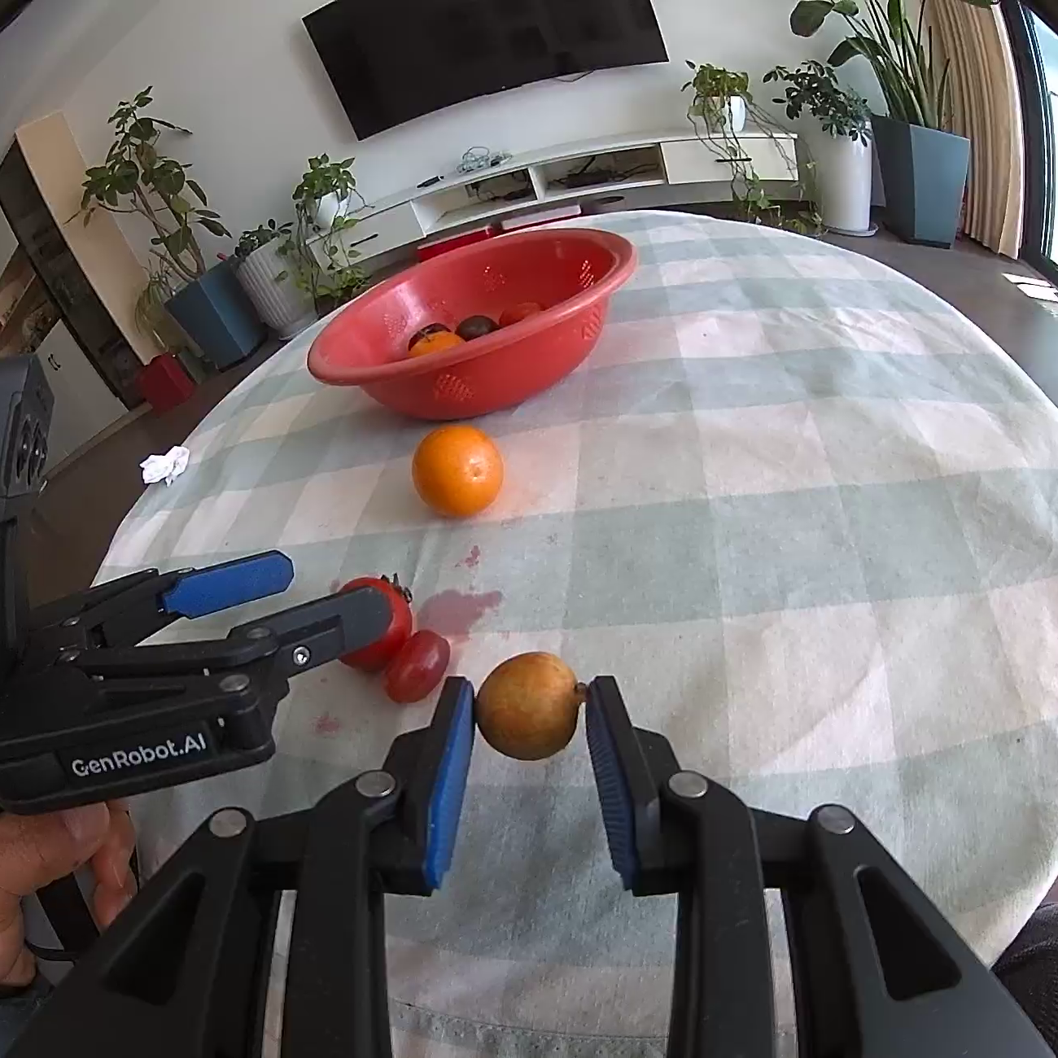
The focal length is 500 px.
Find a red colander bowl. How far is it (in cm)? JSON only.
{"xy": [568, 269], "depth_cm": 28.8}
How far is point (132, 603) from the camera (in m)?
0.142
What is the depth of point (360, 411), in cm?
30.6
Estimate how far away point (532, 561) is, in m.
0.189
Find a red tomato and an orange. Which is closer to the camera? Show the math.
Red tomato: at (414, 670), depth ≈ 15.9 cm
Orange: at (455, 461), depth ≈ 19.2 cm
Depths: 15.9 < 19.2
Answer: red tomato
